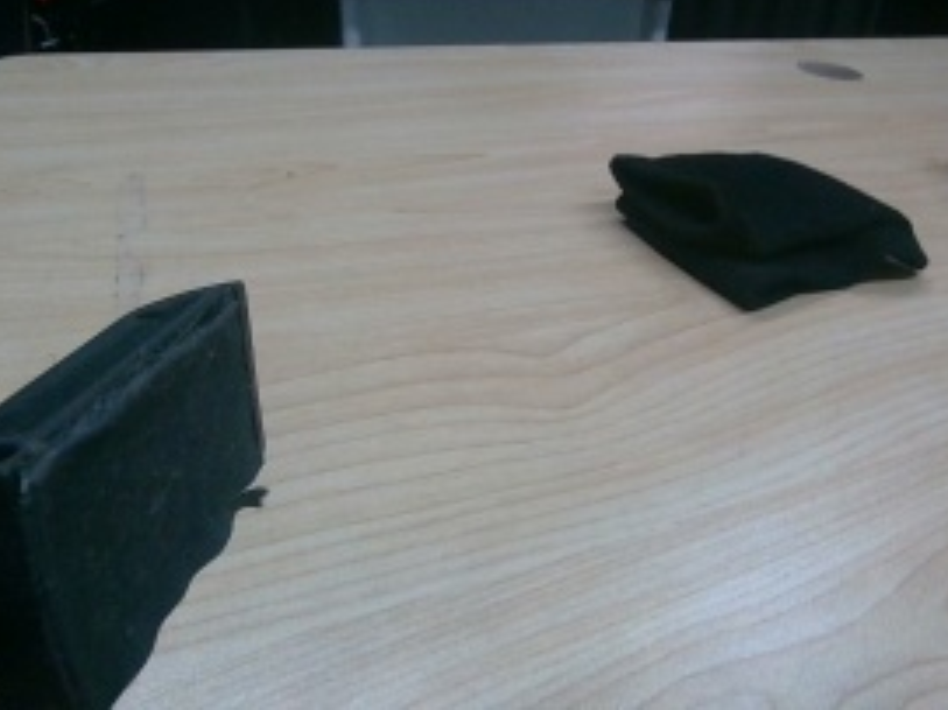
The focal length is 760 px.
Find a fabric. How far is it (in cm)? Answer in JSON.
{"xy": [767, 229], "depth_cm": 29.0}
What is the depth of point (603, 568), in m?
0.174
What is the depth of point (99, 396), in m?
0.064
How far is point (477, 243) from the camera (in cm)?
30.0
